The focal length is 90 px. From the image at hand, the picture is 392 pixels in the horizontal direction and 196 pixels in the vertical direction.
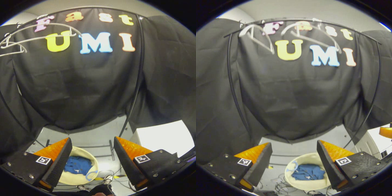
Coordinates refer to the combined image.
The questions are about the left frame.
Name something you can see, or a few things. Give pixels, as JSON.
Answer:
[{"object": "matching tags", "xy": [43, 160]}]

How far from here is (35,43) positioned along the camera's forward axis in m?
0.629

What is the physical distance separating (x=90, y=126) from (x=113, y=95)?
1.778 ft

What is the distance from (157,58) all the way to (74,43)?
2.902ft

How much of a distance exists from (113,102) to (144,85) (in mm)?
463

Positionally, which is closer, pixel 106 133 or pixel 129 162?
pixel 129 162

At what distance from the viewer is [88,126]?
3.590 ft

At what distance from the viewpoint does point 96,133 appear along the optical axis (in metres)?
1.003

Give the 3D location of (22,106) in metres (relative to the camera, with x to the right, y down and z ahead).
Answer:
(-0.918, 0.109, 0.767)

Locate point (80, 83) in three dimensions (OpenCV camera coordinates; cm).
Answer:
(-17.8, -16.9, 90.0)

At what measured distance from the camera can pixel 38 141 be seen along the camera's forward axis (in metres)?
0.817

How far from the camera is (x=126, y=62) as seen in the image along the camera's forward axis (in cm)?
85.9

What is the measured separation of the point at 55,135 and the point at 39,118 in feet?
1.155

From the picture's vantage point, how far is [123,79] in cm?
97.5

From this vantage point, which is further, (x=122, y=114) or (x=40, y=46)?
(x=122, y=114)

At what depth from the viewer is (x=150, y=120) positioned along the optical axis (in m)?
0.862

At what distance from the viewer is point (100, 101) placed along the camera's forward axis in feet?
3.340

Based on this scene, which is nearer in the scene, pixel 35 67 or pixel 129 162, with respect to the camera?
pixel 129 162
